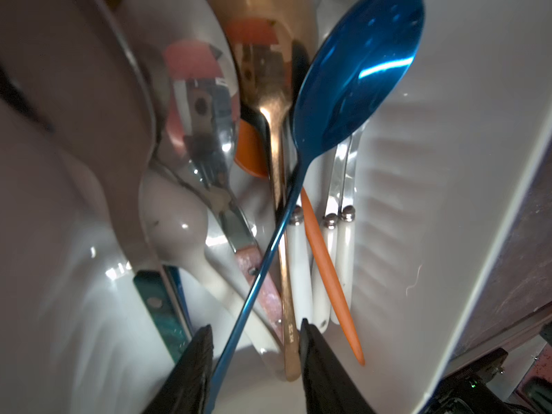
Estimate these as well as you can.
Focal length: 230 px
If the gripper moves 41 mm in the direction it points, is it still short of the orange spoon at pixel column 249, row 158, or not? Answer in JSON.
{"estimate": false}

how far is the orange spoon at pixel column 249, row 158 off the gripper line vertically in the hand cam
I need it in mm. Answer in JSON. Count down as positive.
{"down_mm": -61}

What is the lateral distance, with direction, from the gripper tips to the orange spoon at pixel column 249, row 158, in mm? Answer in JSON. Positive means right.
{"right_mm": -3}

